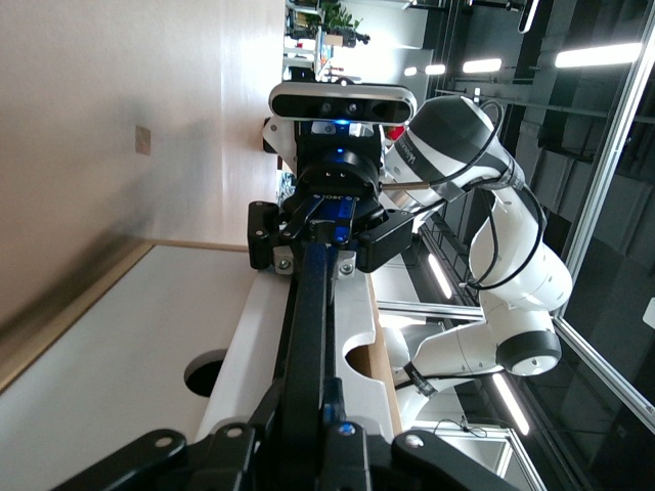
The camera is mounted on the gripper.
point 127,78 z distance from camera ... 0.31 metres
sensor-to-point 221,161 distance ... 0.64 metres
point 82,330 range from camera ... 0.25 metres
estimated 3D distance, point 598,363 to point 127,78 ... 1.60 metres
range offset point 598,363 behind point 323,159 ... 1.08 metres
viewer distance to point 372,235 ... 0.29 metres
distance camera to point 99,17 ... 0.27 metres
